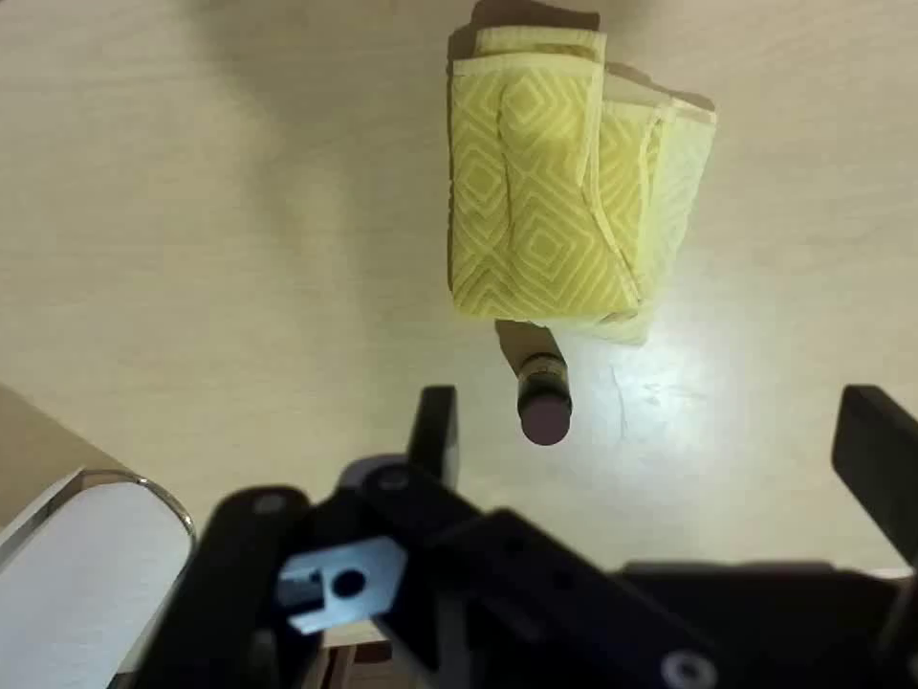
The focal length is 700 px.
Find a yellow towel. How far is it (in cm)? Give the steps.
Location: (580, 146)
Opposite edges: (452, 159), (692, 201)
Apparent span = √((692 - 452)² + (201 - 159)²) = 244 px
Real span ≈ 19.5 cm
Depth = focal length · real span / apparent span = 700 · 19.5 / 244 = 55.9 cm
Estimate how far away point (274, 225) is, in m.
0.60
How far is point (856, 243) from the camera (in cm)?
60.0
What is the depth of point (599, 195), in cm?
54.7
